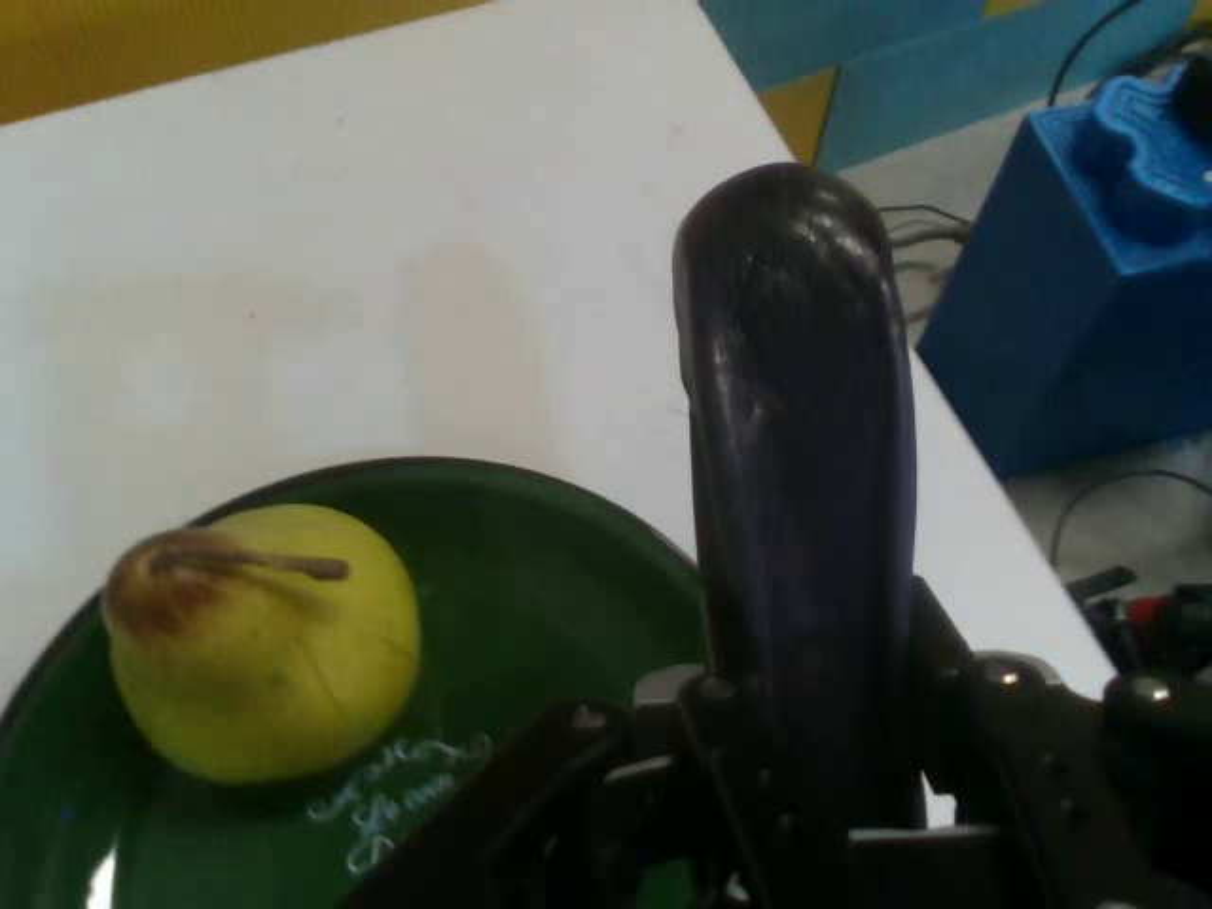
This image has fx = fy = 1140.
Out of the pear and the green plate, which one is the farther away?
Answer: green plate
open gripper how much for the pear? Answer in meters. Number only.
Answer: 0.078
